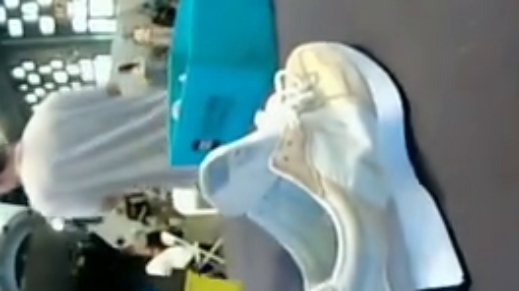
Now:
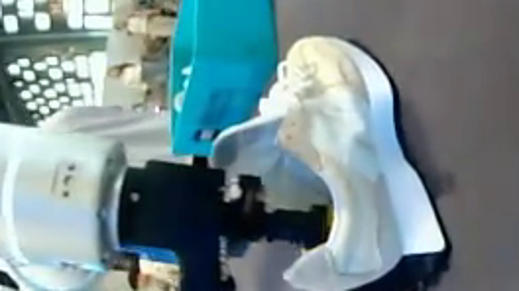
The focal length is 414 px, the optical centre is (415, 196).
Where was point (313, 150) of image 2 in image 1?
[313, 172]
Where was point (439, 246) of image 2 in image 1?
[457, 280]
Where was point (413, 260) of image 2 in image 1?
out of view
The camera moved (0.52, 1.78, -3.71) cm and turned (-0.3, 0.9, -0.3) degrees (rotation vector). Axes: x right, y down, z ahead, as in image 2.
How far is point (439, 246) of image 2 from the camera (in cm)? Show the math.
Same point in image 1: (457, 280)
Lens distortion: small
With the camera's turn undone = (457, 280) rotated by (0.3, -0.9, 0.3) degrees = (450, 278)
Parallax in y = 278 − 246 = 32 px
Pixels from centre = 278 − 196 = 82 px
Depth = (focal length × move down − pixels from centre × move ahead) ÷ parallax = (414 × 1.78 − 82 × (-3.71)) ÷ 32 = (736.92 − (-304.22)) ÷ 32 = 1041.14 ÷ 32 = 32.5 cm
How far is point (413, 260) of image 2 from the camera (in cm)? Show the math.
Same point in image 1: out of view, so can't triangulate
Depth by eye ≈ 36.7 cm
